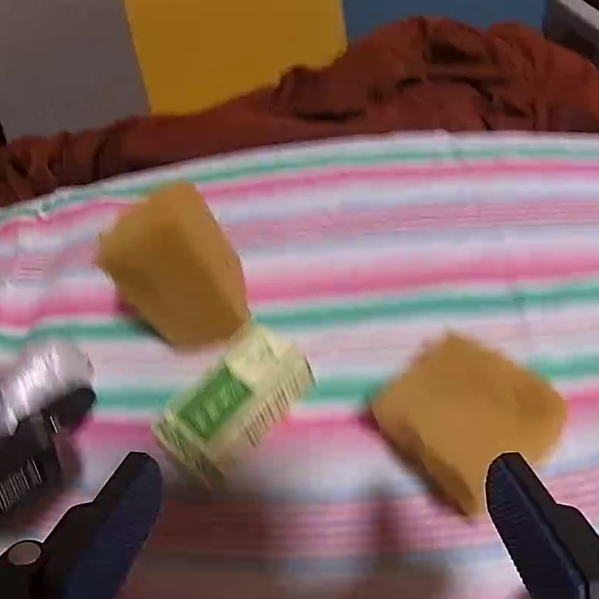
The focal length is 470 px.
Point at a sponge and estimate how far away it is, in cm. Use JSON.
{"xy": [462, 406], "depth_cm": 17.2}
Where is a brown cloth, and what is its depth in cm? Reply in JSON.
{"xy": [420, 72], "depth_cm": 39.7}
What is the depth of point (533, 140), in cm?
30.2
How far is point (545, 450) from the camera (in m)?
0.161
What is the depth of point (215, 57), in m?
0.731
